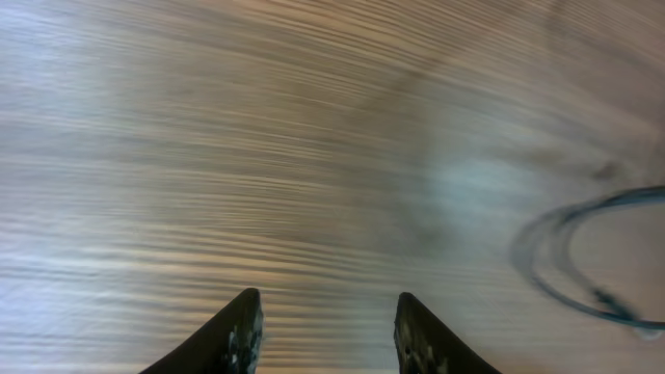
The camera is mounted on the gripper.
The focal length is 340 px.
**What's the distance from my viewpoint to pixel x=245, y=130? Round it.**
~7 inches.

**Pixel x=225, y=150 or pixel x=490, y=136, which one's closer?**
Pixel x=225, y=150.

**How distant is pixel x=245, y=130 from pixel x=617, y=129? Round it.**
~12 inches.

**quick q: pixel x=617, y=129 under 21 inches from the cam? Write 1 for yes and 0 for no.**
1

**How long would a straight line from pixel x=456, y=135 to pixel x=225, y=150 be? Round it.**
~6 inches.

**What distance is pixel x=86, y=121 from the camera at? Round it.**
~7 inches.

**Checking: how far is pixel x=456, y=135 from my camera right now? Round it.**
~9 inches.

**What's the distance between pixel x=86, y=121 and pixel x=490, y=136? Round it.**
~10 inches.

